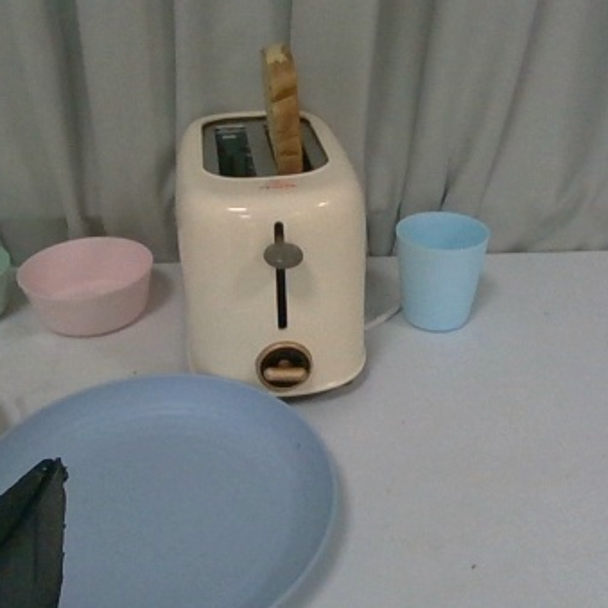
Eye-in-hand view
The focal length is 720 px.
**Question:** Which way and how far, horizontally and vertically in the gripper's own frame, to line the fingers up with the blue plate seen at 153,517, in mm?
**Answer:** In the gripper frame, pointing the fingers straight at the blue plate seen at 153,517 calls for a shift of 79 millimetres left and 258 millimetres down.

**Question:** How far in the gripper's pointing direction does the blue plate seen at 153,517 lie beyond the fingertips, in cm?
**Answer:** About 23.2 centimetres.

